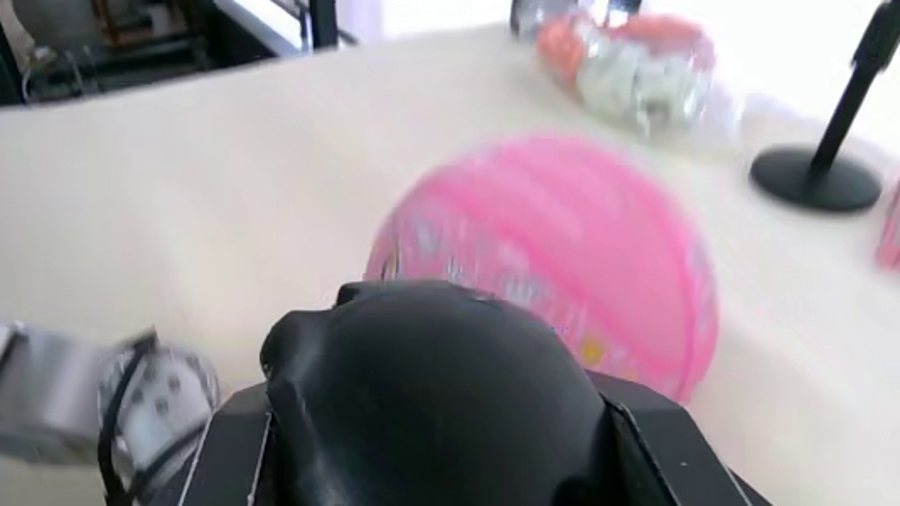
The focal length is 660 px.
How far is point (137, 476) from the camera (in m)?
0.277
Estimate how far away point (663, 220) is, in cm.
28.0
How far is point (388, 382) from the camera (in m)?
0.073
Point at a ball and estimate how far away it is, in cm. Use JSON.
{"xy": [553, 226], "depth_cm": 27.9}
